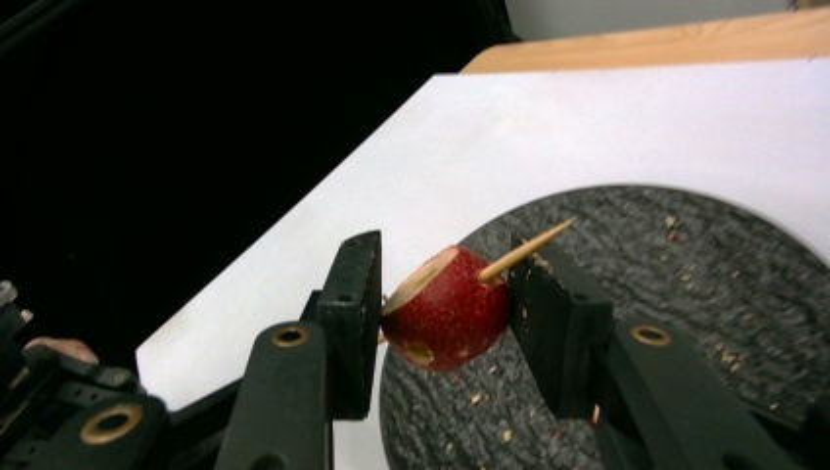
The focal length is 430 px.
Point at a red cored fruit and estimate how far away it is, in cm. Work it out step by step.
Pixel: (445, 314)
Endpoints: (404, 356), (479, 282)
Apparent size = √((479 − 404)² + (356 − 282)²) = 105 px
Actual size ≈ 2.4 cm
Distance = focal length × actual size / apparent size = 430 × 2.4 / 105 = 9.8 cm
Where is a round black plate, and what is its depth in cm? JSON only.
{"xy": [699, 269], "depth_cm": 19.8}
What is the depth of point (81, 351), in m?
0.24
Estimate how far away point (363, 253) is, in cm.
9.4
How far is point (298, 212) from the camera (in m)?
0.52
